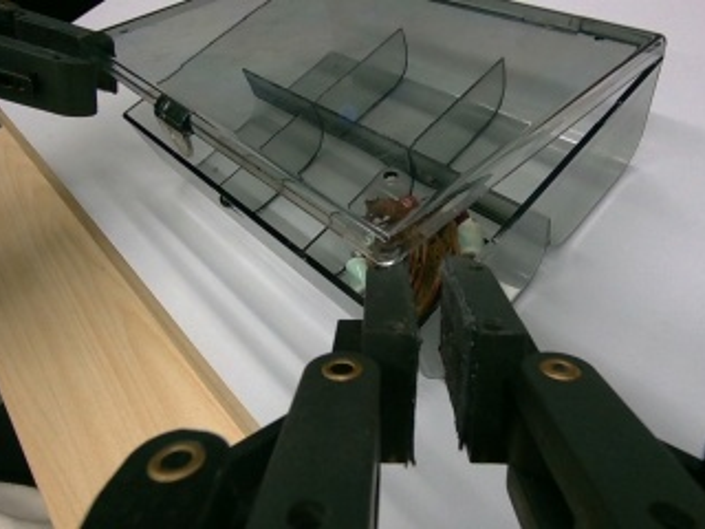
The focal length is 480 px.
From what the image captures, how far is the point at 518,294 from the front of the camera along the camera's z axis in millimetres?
163

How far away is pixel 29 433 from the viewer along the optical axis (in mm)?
225

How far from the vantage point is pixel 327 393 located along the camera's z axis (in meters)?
0.061

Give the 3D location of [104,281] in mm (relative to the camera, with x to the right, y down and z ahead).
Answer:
(-133, 9, 266)

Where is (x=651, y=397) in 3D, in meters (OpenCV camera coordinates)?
(0.087, 0.039, 0.133)

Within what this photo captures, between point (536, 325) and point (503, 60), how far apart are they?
0.110m

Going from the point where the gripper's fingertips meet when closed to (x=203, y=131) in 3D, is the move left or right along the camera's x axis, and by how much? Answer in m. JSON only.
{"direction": "left", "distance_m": 0.065}

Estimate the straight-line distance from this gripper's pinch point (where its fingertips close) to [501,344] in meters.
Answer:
0.046

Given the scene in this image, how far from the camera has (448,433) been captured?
146 millimetres

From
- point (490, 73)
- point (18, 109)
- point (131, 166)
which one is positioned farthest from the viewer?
point (18, 109)

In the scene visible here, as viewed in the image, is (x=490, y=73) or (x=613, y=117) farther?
(x=490, y=73)

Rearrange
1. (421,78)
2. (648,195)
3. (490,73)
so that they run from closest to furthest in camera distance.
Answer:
(648,195), (490,73), (421,78)

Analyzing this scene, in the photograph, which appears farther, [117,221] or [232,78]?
[117,221]

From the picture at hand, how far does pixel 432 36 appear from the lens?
0.708 feet

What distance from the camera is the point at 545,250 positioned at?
0.157 metres

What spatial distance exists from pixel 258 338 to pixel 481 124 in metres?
0.130

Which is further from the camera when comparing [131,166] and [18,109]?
[18,109]

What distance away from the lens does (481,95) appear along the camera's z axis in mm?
195

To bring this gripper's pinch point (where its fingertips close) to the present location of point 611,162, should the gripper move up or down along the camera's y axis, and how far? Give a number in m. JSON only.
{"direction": "up", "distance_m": 0.042}

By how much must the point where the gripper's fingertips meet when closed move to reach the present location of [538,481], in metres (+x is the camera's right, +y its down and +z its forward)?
(0.010, 0.024, -0.047)

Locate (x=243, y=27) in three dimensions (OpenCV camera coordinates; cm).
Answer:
(-5.1, -11.1, 22.7)

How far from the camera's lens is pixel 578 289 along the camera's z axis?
0.157 metres

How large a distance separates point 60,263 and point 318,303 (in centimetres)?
18.5

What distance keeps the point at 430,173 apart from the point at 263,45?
115 millimetres

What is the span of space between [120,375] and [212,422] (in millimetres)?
59

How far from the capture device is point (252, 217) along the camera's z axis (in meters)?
0.160
